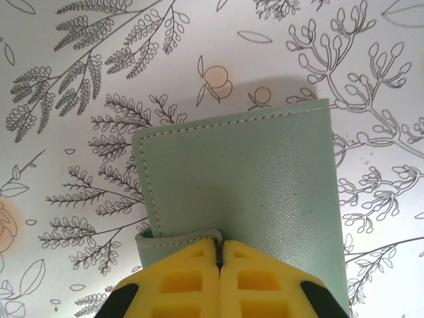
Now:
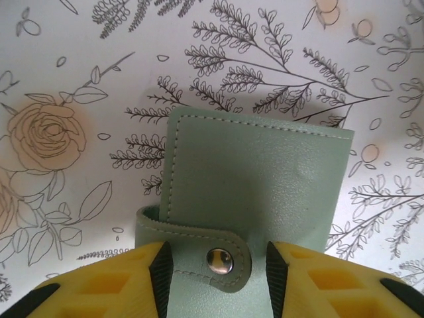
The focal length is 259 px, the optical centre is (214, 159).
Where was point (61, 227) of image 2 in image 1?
[6, 302]
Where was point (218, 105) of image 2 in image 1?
[127, 185]
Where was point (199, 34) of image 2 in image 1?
[98, 127]
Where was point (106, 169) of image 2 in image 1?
[37, 249]
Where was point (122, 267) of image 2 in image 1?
on the gripper
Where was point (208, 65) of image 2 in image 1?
[111, 152]
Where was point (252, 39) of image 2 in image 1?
[148, 123]
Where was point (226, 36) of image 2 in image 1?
[123, 125]
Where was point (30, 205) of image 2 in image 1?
out of view
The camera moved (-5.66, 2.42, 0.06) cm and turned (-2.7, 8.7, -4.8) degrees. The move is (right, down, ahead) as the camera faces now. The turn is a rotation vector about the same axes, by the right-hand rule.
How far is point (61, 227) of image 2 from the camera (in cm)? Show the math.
In image 1: (6, 302)
Lens distortion: small
Corrected for the turn = (6, 302) rotated by (2.7, -8.7, 4.8) degrees = (-75, 285)
Parallax in x = -75 − 61 = -136 px
Pixels from centre = -75 − 214 = -289 px
Depth = (focal length × move right − pixels from centre × move ahead) ÷ parallax = (259 × (-5.66) − (-289) × 0.06) ÷ (-136) = (-1465.94 − (-17.34)) ÷ (-136) = -1448.6 ÷ (-136) = 10.7 cm
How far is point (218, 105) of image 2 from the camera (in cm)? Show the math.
In image 1: (127, 185)
Lens distortion: small
Corrected for the turn = (127, 185) rotated by (2.7, -8.7, 4.8) degrees = (79, 164)
Parallax in x = 79 − 218 = -139 px
Pixels from centre = 79 − 214 = -135 px
Depth = (focal length × move right − pixels from centre × move ahead) ÷ parallax = (259 × (-5.66) − (-135) × 0.06) ÷ (-139) = (-1465.94 − (-8.1)) ÷ (-139) = -1457.84 ÷ (-139) = 10.5 cm
